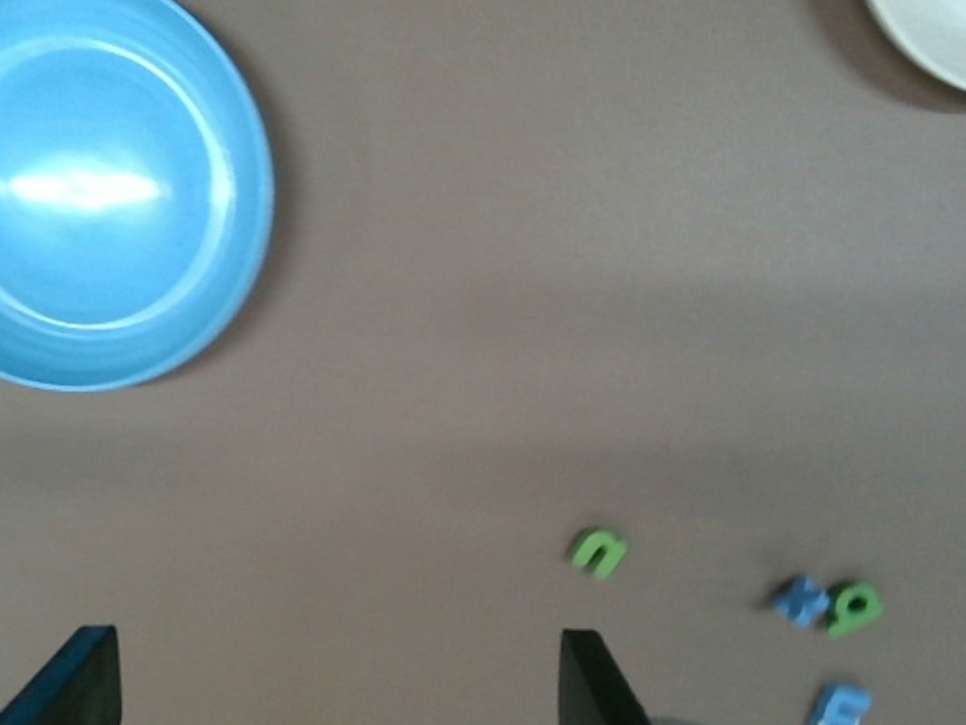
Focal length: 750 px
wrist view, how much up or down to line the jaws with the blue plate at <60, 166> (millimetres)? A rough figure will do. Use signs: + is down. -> -154
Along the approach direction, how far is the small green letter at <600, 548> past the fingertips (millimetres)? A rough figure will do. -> 250
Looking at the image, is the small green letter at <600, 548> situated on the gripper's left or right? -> right
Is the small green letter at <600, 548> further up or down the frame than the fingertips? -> up
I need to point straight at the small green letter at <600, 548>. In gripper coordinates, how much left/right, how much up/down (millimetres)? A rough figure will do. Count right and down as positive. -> (130, 49)
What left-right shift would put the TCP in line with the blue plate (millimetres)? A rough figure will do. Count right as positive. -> -152
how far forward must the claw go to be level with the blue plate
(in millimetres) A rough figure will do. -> 220
